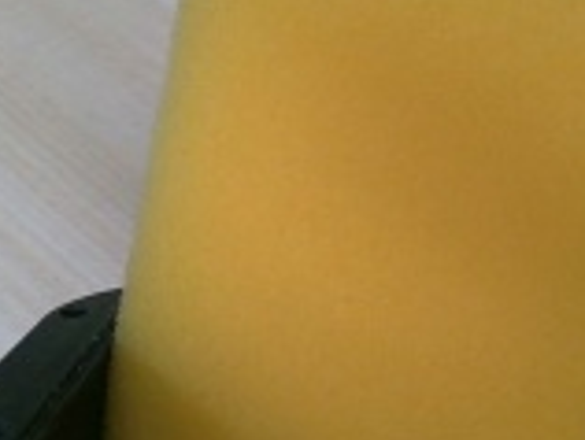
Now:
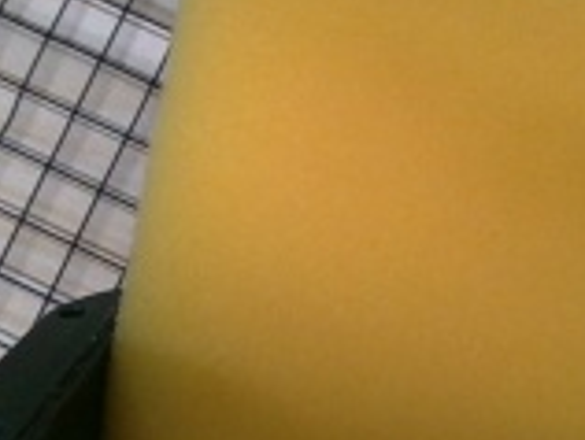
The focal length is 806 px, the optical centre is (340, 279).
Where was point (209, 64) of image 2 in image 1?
moved
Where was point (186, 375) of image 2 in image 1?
moved
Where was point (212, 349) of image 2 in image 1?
moved
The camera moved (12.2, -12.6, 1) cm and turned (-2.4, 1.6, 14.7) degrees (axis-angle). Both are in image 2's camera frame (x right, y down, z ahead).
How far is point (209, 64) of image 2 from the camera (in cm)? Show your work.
Same point in image 1: it moved, so can't triangulate
Estimated depth ≈ 7.8 cm
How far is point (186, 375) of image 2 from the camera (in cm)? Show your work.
Same point in image 1: it moved, so can't triangulate
Estimated depth ≈ 8.0 cm
